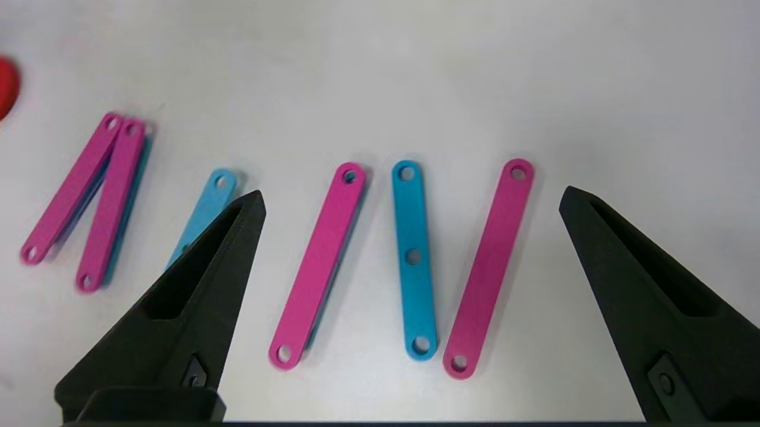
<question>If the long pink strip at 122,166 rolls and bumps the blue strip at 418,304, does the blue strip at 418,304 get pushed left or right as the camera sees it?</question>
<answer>right</answer>
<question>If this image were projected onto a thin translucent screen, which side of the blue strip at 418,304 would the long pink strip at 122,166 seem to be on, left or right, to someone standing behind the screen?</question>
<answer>right</answer>
